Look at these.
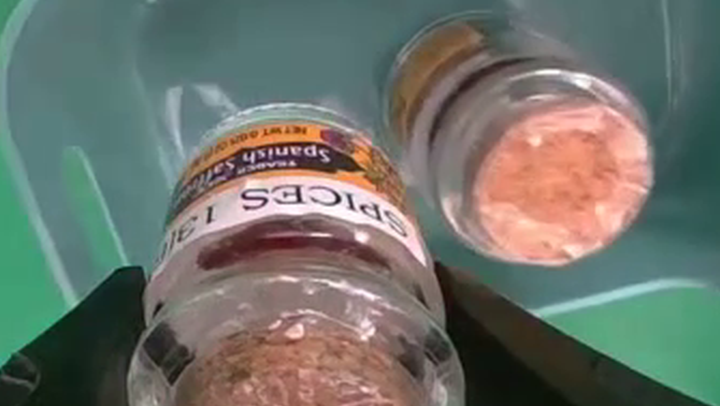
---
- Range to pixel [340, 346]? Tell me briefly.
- The depth is 0.077 metres.
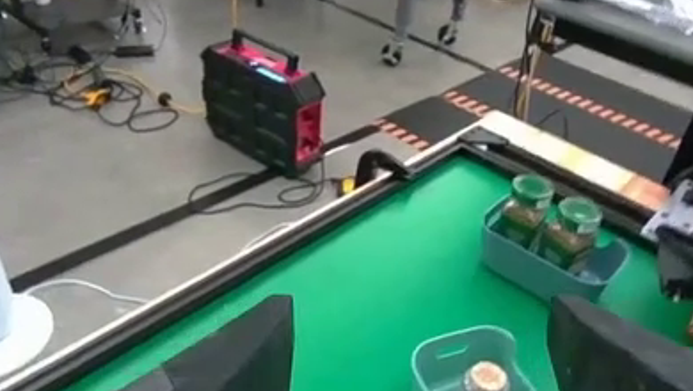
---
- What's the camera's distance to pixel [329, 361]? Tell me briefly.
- 0.548 metres or so.
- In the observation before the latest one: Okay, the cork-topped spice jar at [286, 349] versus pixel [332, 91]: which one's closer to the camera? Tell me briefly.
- The nearer one is the cork-topped spice jar at [286, 349].
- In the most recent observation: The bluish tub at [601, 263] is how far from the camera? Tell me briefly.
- 0.645 metres.
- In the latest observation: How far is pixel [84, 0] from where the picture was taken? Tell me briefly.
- It's roughly 3.298 metres from the lens.
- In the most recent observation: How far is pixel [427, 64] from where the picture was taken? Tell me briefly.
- Estimated at 3.352 metres.
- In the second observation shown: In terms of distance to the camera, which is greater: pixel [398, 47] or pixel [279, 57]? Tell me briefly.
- That would be pixel [398, 47].
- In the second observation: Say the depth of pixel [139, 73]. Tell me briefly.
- Depth: 2.935 metres.
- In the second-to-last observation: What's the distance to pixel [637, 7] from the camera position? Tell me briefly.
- That's 0.182 metres.
